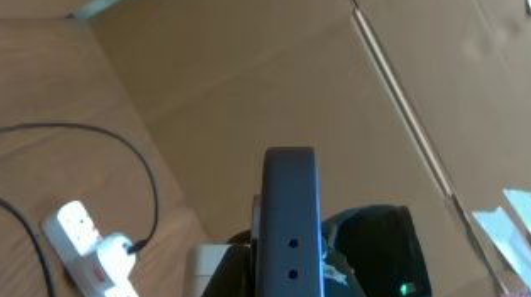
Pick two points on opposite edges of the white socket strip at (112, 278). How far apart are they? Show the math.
Physical span ≈ 6.0 cm
Endpoints: (85, 296), (131, 267)
Span in the image = √((131 − 85)² + (296 − 267)²) = 54 px
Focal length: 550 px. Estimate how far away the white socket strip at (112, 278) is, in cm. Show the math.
Depth = focal length × physical span / span in the image = 550 × 6.0 / 54 = 61.1 cm
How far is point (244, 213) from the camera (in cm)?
103.7
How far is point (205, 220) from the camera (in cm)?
104.5
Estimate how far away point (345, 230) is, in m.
0.313
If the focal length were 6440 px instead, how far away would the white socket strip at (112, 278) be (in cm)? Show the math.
Depth = focal length × physical span / span in the image = 6440 × 6.0 / 54 = 715.6 cm
